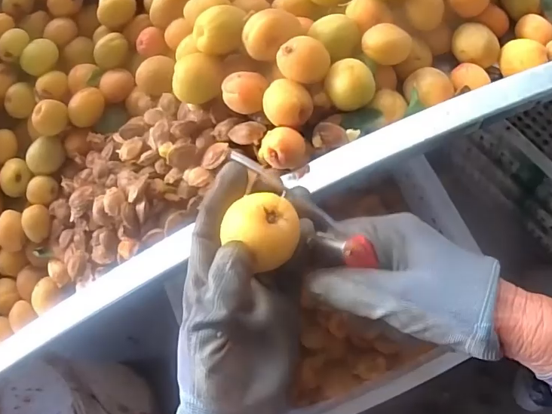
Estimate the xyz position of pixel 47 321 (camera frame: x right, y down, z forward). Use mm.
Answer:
(-219, 97, 391)

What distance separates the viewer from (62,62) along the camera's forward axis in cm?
45.3

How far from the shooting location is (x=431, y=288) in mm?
233

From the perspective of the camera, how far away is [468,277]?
22.9cm

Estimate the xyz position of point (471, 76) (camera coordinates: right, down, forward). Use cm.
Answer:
(16.1, -11.8, 36.1)

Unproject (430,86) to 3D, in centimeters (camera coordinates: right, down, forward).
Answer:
(12.0, -10.1, 35.2)

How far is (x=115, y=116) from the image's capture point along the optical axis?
0.458 meters

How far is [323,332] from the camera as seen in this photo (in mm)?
669

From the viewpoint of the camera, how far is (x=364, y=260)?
25.2cm

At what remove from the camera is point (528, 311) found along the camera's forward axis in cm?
22.1

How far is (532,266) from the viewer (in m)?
0.720

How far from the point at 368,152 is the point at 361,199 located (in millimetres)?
414

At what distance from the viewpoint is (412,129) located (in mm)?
340
